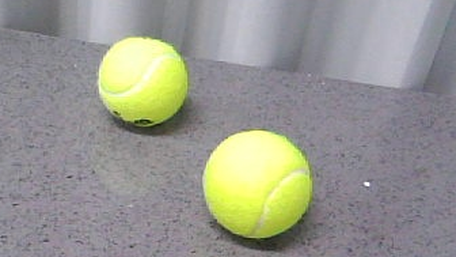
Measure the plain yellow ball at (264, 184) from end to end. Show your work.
Physical size ≈ 6.5 cm
Edges: (202, 184), (311, 184)
Size in the image = 311 - 202 = 109 px
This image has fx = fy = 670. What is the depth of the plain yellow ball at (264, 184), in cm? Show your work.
Distance = focal length * physical size / size in the image = 670 * 6.5 / 109 = 40.0 cm
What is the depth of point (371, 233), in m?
0.443
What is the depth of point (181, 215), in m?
0.430
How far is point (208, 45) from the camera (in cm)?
63.8
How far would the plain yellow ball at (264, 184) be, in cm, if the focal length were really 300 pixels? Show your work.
Distance = focal length * physical size / size in the image = 300 * 6.5 / 109 = 17.9 cm
